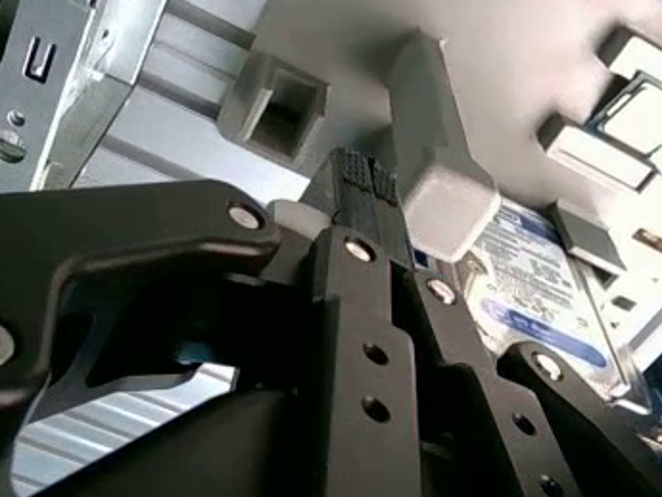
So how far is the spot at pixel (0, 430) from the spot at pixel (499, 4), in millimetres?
315 millimetres

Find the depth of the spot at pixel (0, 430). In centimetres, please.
7 centimetres

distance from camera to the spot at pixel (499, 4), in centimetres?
34 centimetres

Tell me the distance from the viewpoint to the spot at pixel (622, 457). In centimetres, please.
11 centimetres

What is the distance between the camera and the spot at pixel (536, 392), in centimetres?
12 centimetres

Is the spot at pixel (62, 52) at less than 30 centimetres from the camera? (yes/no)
yes

